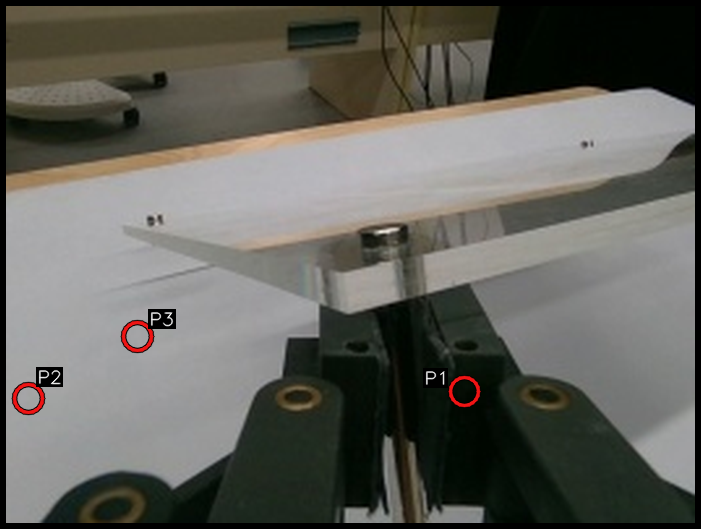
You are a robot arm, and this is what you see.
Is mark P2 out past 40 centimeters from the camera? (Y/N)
N
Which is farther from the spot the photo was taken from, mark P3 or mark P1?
mark P3
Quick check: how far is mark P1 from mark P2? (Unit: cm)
22.3 centimeters
